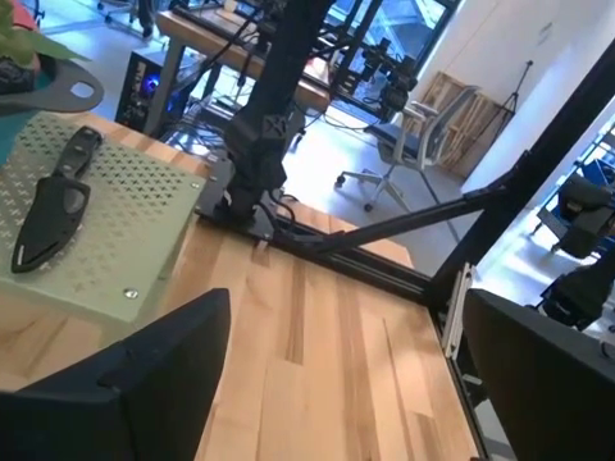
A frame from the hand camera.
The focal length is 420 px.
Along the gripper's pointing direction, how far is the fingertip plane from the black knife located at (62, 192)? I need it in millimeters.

roughly 190 mm

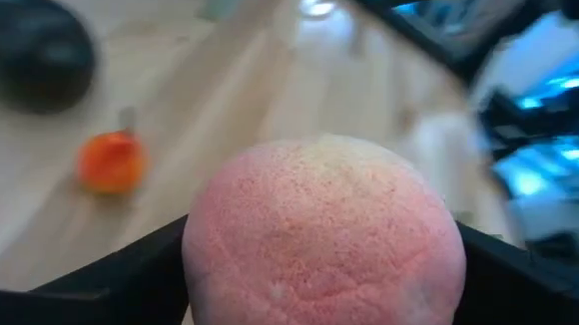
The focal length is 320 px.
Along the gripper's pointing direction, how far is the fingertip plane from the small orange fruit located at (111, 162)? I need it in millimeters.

roughly 49 mm

